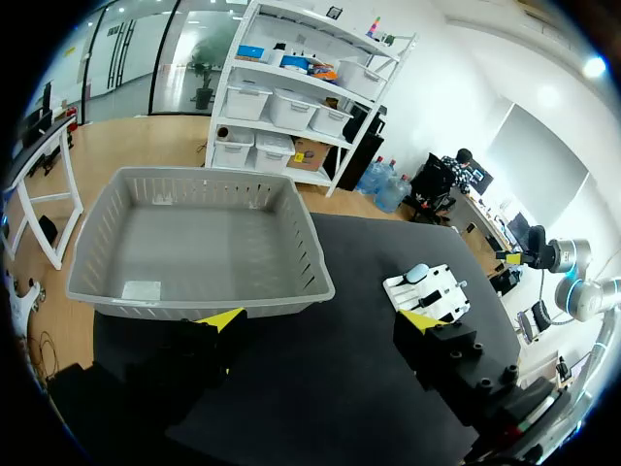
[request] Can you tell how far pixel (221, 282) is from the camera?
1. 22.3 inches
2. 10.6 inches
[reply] 2
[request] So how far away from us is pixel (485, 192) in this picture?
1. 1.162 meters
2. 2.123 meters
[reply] 2
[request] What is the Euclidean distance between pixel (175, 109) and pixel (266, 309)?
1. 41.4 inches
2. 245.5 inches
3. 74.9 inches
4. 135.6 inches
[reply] 4
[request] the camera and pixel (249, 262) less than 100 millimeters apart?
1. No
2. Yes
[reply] 1
